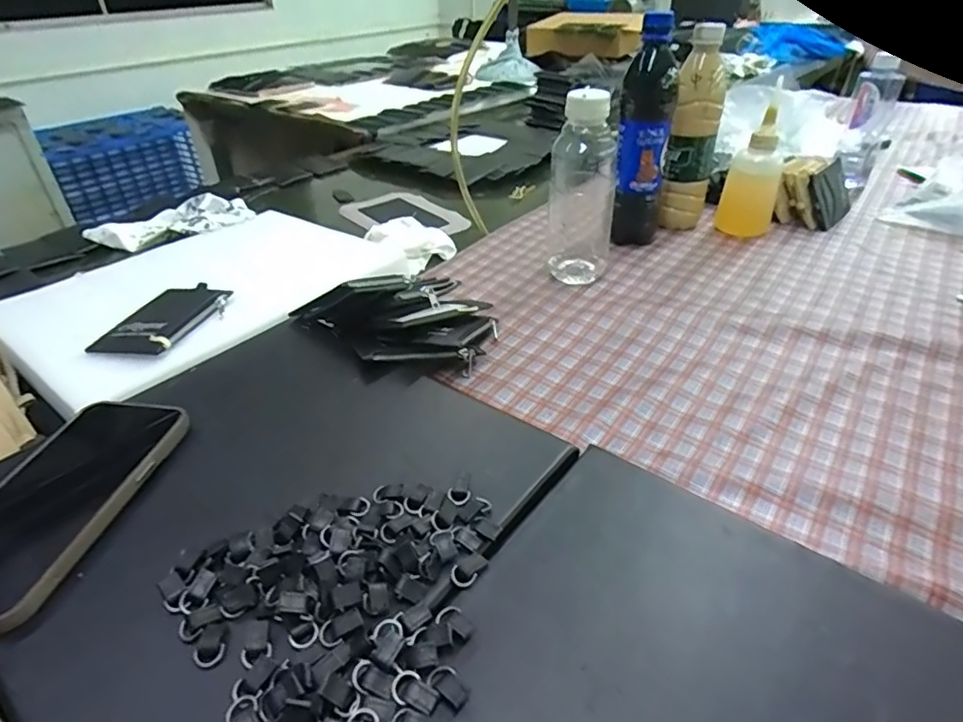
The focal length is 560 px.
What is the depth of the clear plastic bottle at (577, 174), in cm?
57.9
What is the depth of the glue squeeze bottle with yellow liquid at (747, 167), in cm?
66.6
